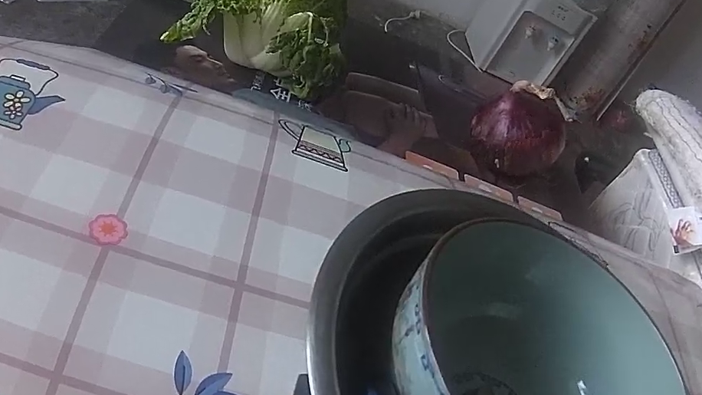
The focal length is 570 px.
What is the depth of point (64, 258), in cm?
26.5
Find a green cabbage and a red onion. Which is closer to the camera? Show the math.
Green cabbage: pixel (282, 15), depth ≈ 46.4 cm
Red onion: pixel (516, 130), depth ≈ 52.4 cm
Compare the depths: 46.4 < 52.4
Closer to the camera: green cabbage
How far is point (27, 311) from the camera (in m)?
0.240
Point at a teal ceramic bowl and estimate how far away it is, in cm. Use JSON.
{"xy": [512, 327], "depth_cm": 20.1}
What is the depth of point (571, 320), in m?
0.204
